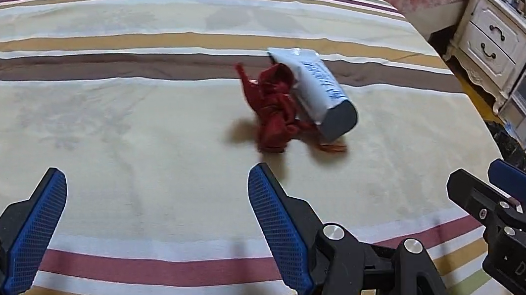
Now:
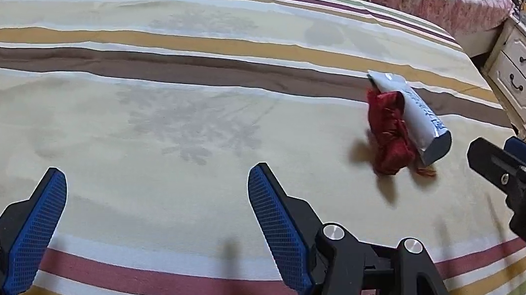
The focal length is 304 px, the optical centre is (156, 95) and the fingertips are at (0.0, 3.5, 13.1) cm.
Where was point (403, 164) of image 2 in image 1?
[287, 139]
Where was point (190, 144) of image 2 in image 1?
[64, 133]
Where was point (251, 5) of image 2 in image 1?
out of view
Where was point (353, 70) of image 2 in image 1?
[254, 49]
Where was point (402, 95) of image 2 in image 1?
[289, 68]
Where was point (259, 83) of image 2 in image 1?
[139, 72]
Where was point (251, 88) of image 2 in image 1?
[131, 77]
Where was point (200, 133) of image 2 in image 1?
[75, 123]
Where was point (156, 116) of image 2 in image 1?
[40, 110]
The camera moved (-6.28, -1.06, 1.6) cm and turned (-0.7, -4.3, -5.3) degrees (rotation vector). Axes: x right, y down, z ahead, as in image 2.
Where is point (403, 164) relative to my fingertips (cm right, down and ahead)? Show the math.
Same point in image 1: (287, 139)
Lens distortion: too large to triangulate
Estimated depth ≈ 12.4 cm
Right of the camera ≈ 13.7 cm
Down from the camera ≈ 3.8 cm
From the fingertips = (right, down, depth) − fingertips = (13.7, 3.8, 12.4) − (0.0, 3.5, 13.1) = (13.7, 0.3, -0.7) cm
Between the fingers? no
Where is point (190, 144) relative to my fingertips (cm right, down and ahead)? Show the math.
Same point in image 1: (64, 133)
Lens distortion: small
Corrected for the turn = (64, 133) rotated by (0.7, 4.3, 5.3) degrees = (86, 121)
Disparity in x = 86 − 190 = -104 px
Pixels from centre = 86 − 156 = -70 px
Depth = (focal length × move right − pixels from centre × move ahead) ÷ disparity = (304 × (-6.28) − (-70) × 1.6) ÷ (-104) = (-1909.12 − (-112)) ÷ (-104) = -1797.12 ÷ (-104) = 17.3 cm
Right of the camera = (x − centre x) × depth ÷ focal length = (190 − 156) × 17.3 ÷ 304 = 1.9 cm
Down from the camera = (y − centre y) × depth ÷ focal length = (144 − 95) × 17.3 ÷ 304 = 2.8 cm
From the fingertips = (right, down, depth) − fingertips = (1.9, 2.8, 17.3) − (0.0, 3.5, 13.1) = (1.9, -0.7, 4.2) cm
Between the fingers? no
